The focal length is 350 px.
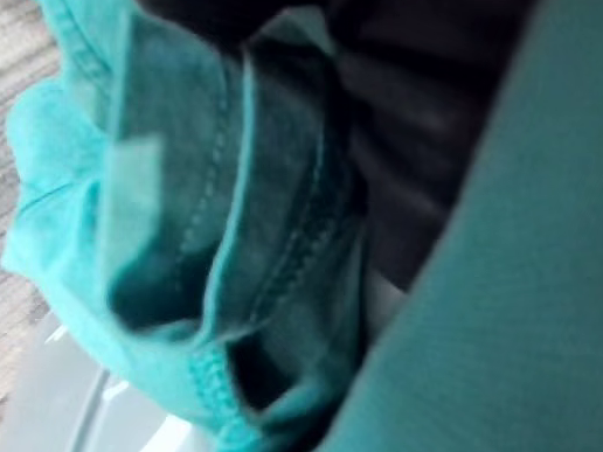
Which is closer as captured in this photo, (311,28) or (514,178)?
(514,178)

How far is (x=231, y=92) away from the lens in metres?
0.07

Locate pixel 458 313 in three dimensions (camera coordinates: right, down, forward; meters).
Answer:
(0.020, 0.011, 0.042)

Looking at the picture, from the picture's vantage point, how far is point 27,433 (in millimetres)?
157

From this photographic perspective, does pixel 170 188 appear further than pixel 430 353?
Yes

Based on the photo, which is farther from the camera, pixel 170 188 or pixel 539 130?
pixel 170 188

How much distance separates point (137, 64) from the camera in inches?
2.52

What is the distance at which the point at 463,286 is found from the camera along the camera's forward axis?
0.04 m

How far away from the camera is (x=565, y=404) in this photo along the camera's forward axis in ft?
0.10

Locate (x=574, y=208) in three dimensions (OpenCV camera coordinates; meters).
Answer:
(0.032, -0.002, 0.039)

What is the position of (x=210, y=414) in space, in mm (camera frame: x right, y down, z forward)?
(-16, 34, 66)

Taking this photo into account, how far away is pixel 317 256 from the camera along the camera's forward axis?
0.230ft

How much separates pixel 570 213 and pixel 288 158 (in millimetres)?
46

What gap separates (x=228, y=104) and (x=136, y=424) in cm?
10.0

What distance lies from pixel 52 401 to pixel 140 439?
86 millimetres

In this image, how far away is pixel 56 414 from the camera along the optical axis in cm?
15.1

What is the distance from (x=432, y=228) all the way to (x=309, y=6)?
0.04 metres

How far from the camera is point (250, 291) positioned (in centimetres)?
6.7

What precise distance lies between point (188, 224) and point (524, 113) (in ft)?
0.19

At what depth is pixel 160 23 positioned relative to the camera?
0.210 ft

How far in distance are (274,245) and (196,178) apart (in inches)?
0.74
